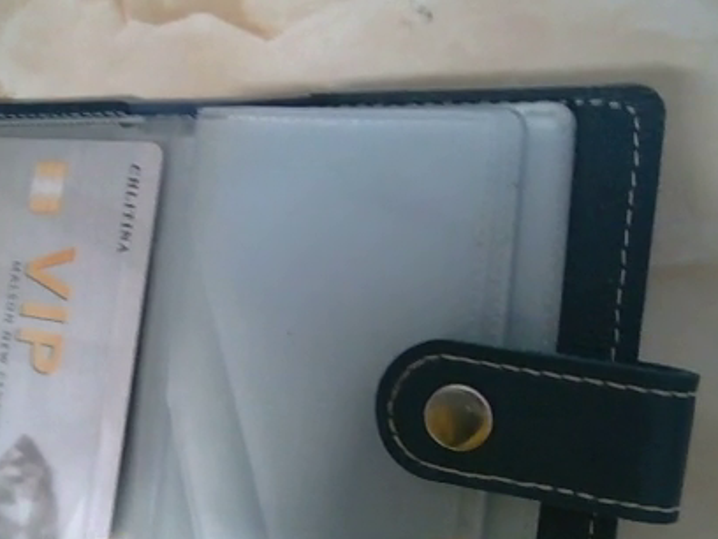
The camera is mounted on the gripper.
How far does the white VIP credit card lie from the point of view of this shot?
[A] 9.6 in
[B] 3.3 in
[C] 5.7 in
C
Set the gripper width for the snap strap: how wide is it?
[A] 3.7 in
[B] 0.8 in
[C] 1.7 in
B
Tell me the distance from the camera to the snap strap.
[A] 2.0 in
[B] 7.0 in
[C] 3.8 in
[D] 1.1 in
C
What length does the snap strap have?
[A] 0.4 in
[B] 3.4 in
[C] 0.8 in
[D] 1.6 in
D
Measure the white VIP credit card at (36, 386) to the snap strap at (537, 421), straight line.
[A] 3.9 in
[B] 2.2 in
A
